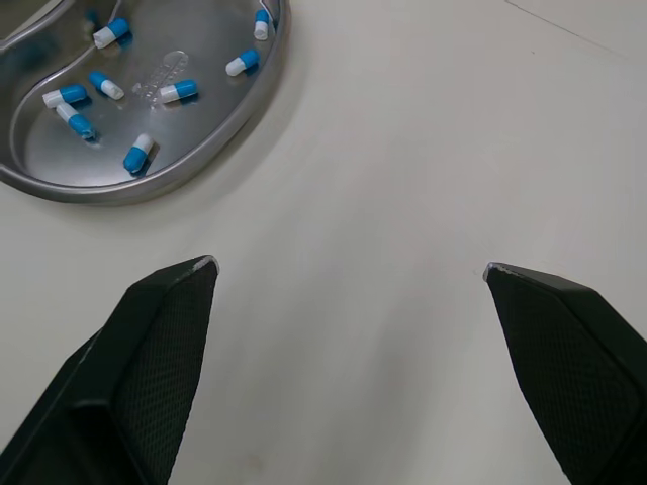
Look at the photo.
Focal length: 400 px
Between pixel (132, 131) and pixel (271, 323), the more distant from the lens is pixel (132, 131).
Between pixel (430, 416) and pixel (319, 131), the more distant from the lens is pixel (319, 131).
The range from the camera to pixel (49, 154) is 18.6 cm.
